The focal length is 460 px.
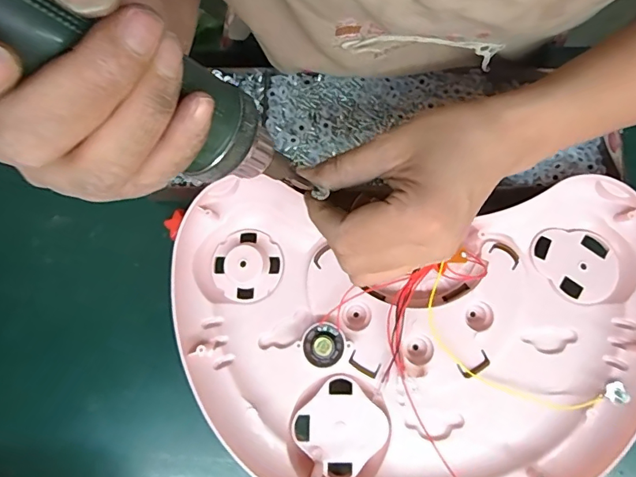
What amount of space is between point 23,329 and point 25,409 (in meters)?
0.064

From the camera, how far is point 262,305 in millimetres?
355

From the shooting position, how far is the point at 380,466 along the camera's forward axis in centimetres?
33.1

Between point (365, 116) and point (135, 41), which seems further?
point (365, 116)

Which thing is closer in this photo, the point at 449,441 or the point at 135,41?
the point at 135,41

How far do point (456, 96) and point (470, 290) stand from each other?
153mm

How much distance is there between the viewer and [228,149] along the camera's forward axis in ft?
0.596

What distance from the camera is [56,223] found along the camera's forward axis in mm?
418

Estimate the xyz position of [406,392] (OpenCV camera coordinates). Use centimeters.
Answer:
(6.3, 10.4, 33.1)

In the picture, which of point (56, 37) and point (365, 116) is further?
point (365, 116)

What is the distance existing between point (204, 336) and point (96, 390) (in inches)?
5.01

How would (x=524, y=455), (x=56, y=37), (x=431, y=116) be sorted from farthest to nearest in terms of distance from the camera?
(x=524, y=455) → (x=431, y=116) → (x=56, y=37)

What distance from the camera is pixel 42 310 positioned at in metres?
0.408

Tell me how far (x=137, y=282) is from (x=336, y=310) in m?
0.175

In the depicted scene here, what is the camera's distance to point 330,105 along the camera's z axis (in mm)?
366

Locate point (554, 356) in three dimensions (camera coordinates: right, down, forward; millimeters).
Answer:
(174, 84, 337)

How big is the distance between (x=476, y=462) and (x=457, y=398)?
0.040 meters

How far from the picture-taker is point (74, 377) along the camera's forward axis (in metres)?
0.406

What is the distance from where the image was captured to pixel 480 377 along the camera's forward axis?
33.2 centimetres

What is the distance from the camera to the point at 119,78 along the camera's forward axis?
13.2cm

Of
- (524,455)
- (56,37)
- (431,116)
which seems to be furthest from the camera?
(524,455)

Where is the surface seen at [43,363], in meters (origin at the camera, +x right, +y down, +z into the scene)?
(-0.220, 0.098, 0.410)

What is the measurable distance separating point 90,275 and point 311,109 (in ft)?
0.754
